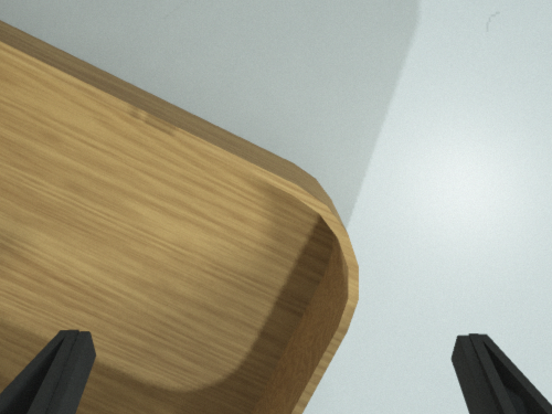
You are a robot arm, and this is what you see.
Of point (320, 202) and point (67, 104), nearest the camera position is point (320, 202).
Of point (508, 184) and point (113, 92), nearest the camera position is point (113, 92).
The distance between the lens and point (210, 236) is 6.8 inches.
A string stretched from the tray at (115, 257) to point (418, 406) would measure 4.5 inches.
